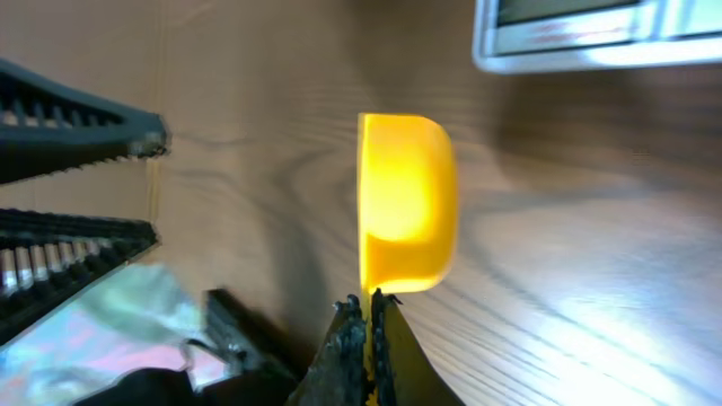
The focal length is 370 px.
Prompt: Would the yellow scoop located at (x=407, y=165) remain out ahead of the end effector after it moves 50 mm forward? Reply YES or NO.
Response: NO.

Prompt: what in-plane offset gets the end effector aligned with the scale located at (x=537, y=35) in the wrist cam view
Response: 83 mm right; 71 mm up.

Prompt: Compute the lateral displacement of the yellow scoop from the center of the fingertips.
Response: 15 mm right.

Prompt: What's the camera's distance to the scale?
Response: Approximately 168 mm.

